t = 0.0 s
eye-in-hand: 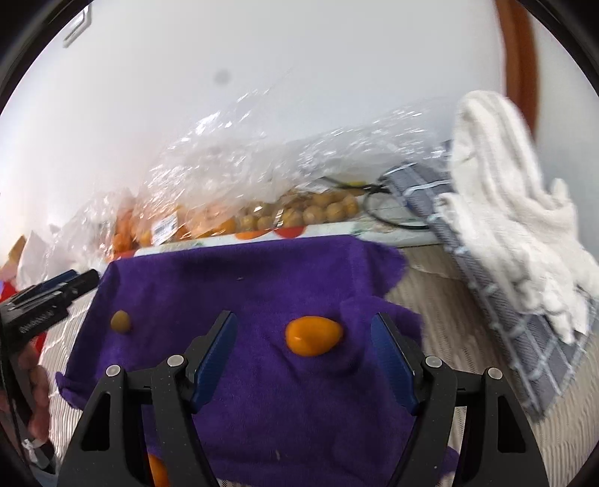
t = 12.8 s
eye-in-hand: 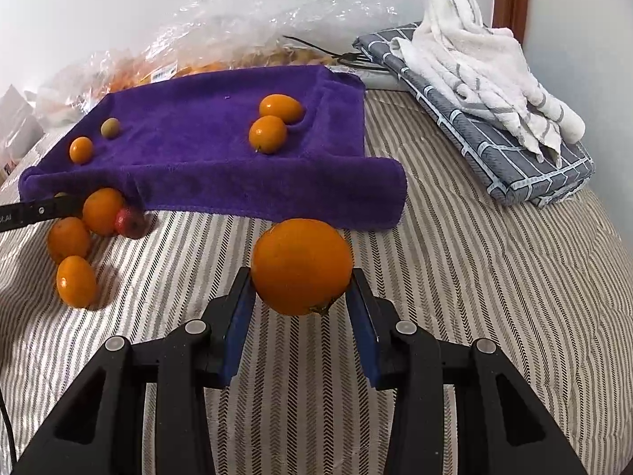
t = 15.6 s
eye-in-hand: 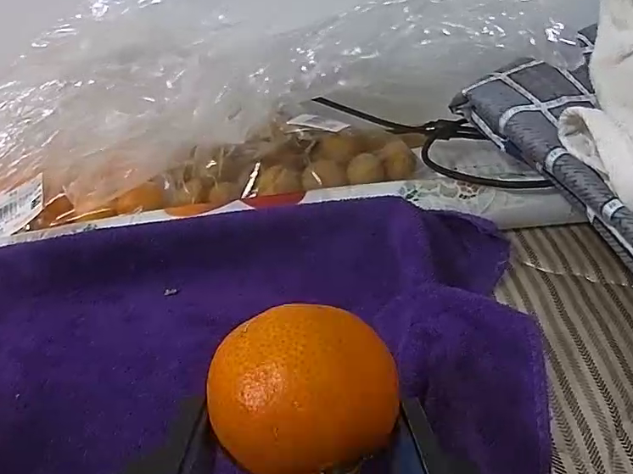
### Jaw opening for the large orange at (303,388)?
Approximately 39 mm.

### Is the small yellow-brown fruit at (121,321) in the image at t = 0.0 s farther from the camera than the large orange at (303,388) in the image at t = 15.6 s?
Yes.

